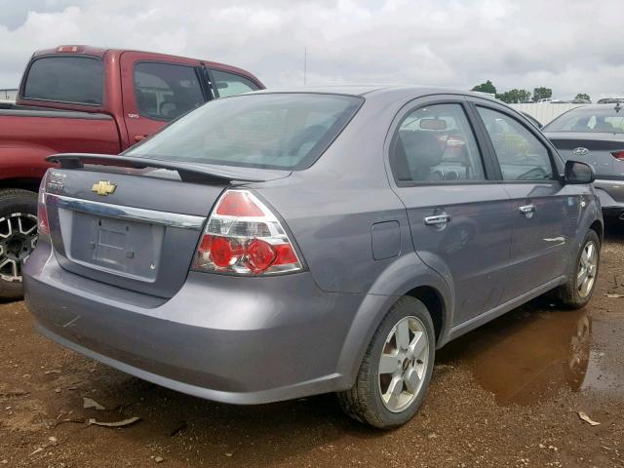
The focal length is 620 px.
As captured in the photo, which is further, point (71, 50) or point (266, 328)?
point (71, 50)

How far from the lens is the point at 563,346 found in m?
4.26

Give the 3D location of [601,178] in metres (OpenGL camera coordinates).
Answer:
(3.41, 0.65, -7.34)

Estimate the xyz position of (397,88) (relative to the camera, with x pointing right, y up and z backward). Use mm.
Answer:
(455, 778, -3322)

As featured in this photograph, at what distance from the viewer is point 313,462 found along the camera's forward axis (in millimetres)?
2697

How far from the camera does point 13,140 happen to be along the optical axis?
4.47 meters

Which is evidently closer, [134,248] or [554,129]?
[134,248]

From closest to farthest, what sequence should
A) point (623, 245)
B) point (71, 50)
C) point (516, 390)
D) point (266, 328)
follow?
point (266, 328) → point (516, 390) → point (71, 50) → point (623, 245)

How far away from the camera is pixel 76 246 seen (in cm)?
283

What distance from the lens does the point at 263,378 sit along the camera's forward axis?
2.37m

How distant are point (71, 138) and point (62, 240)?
6.98 feet

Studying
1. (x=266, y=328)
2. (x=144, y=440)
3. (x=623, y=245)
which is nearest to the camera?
(x=266, y=328)

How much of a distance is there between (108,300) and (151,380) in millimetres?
376

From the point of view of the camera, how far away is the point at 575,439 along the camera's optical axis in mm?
2982

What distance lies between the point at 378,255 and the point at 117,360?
1.19 m

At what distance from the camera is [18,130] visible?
14.7 ft

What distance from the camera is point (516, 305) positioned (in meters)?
4.03

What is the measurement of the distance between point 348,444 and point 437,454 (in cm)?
40

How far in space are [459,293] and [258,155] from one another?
4.30ft

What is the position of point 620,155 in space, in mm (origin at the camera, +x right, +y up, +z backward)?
(3587, 912, -7238)

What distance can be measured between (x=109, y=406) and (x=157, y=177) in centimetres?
132

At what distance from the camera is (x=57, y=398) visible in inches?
127
